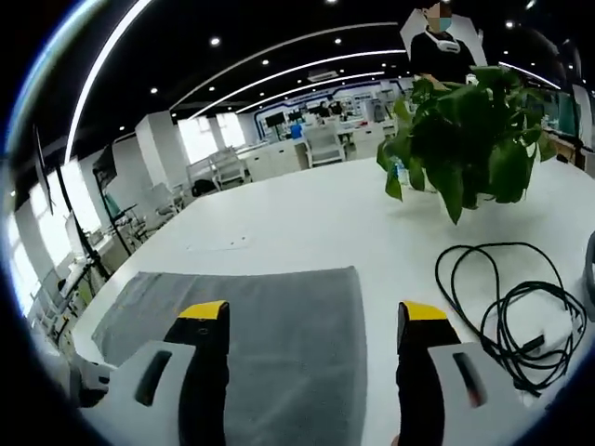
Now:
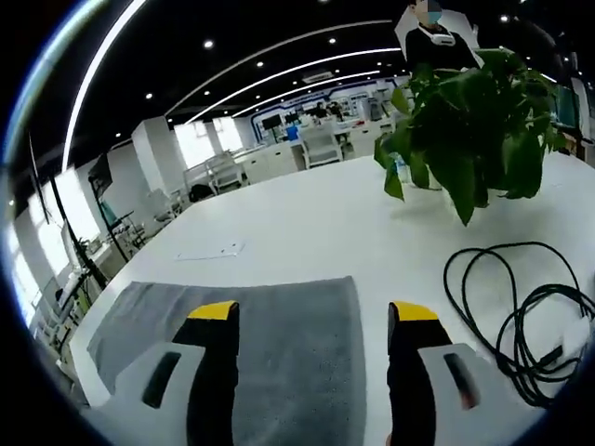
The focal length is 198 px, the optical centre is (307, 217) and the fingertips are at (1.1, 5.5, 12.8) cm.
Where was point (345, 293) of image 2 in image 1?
[348, 282]
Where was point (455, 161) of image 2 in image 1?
[448, 168]
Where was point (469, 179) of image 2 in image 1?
[459, 186]
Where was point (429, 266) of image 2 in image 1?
[422, 260]
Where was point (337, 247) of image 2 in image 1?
[341, 241]
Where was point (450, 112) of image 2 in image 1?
[445, 125]
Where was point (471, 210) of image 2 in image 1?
[460, 212]
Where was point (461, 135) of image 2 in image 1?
[455, 145]
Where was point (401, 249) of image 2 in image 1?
[397, 245]
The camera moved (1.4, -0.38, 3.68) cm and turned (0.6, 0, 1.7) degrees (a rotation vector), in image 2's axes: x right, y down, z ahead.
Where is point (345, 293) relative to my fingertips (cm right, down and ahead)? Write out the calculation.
In image 1: (348, 282)
Lens distortion: too large to triangulate
Depth ≈ 25.4 cm
Right of the camera ≈ 5.2 cm
Down from the camera ≈ 10.5 cm
From the fingertips = (right, down, depth) - fingertips = (5.2, 10.5, 25.4) - (1.1, 5.5, 12.8) = (4.1, 5.0, 12.6) cm
Would the fingertips close on that exact spot? no
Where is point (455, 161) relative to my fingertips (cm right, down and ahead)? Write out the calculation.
In image 1: (448, 168)
Lens distortion: too large to triangulate
Depth ≈ 19.4 cm
Right of the camera ≈ 18.8 cm
Down from the camera ≈ -7.2 cm
From the fingertips = (right, down, depth) - fingertips = (18.8, -7.2, 19.4) - (1.1, 5.5, 12.8) = (17.7, -12.7, 6.6) cm
Would the fingertips close on that exact spot? no
